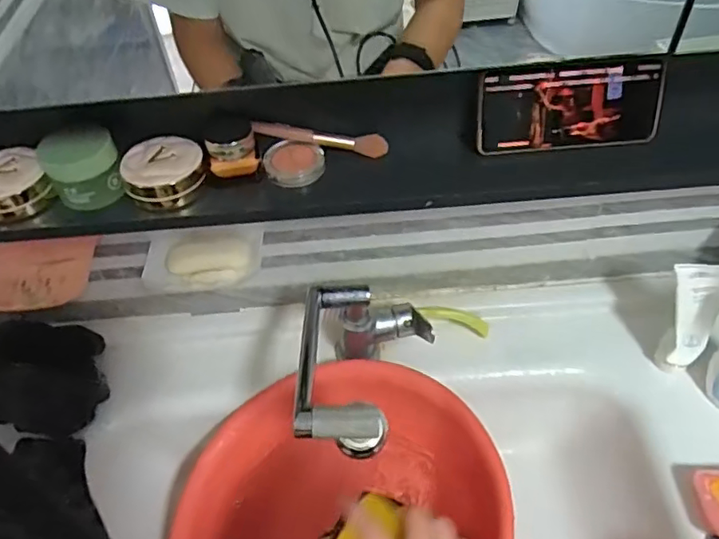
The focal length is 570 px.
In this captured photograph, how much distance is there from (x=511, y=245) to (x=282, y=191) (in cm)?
31.4

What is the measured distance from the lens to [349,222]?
26.30 inches

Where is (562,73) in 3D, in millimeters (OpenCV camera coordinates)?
(181, -174, 511)

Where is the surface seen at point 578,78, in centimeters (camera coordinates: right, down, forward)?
(19.6, -17.1, 51.4)

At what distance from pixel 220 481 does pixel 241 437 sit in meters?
0.06

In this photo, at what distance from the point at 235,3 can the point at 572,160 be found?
55.7 cm

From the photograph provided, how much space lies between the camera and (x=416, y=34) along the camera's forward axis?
0.83m

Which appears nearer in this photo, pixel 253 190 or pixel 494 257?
pixel 253 190

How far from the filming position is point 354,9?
86.5 centimetres

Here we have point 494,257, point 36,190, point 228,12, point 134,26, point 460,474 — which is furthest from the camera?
point 134,26

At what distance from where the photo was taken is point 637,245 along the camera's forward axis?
0.74m

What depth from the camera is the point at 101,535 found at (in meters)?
0.63

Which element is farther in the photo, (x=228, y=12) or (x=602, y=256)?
(x=228, y=12)

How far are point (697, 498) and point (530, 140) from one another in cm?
41.5

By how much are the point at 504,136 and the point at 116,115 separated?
355 millimetres

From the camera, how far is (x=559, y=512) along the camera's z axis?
0.73 m

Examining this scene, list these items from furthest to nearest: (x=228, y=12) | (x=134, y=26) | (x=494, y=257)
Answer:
(x=134, y=26) > (x=228, y=12) > (x=494, y=257)

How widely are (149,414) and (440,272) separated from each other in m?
0.42

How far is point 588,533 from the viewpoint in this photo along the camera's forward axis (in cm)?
70.6

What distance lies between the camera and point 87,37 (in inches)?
72.39

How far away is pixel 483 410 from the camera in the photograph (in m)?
0.77

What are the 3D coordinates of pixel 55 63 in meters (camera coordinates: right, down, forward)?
(-0.842, -0.571, 1.589)

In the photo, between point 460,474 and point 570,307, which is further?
point 570,307
